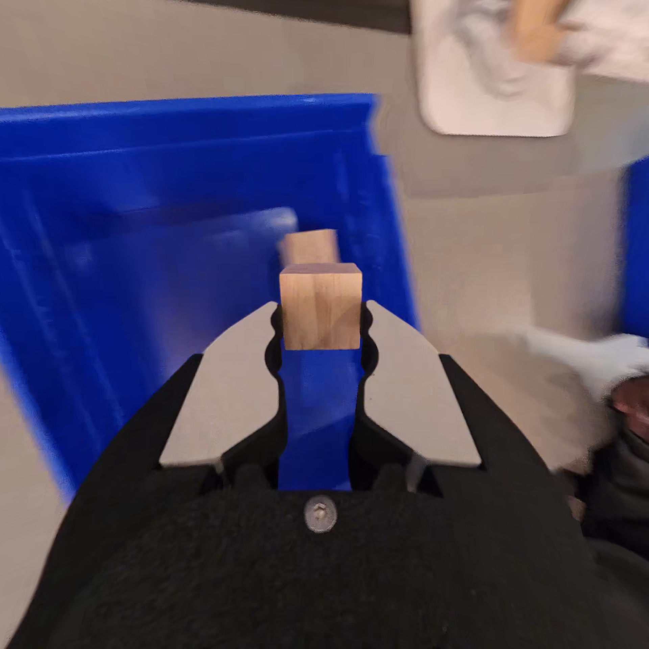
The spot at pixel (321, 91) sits 25cm from the camera.
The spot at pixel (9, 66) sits 18cm from the camera.
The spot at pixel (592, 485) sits 51cm from the camera.
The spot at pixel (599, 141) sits 39cm from the camera.
